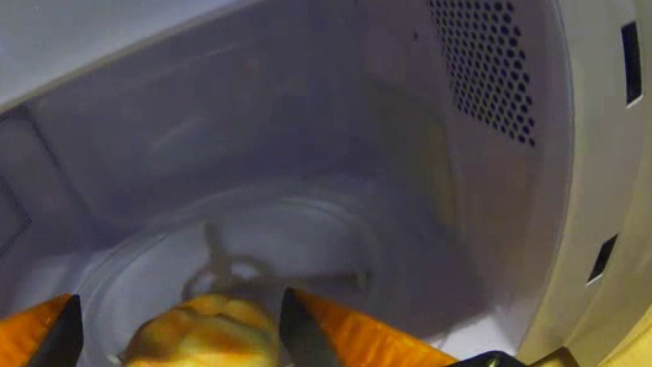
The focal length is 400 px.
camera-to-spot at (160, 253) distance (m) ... 0.259
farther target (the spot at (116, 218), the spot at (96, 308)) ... spot at (116, 218)
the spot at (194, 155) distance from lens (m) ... 0.270
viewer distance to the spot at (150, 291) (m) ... 0.231
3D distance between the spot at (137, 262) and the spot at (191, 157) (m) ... 0.095
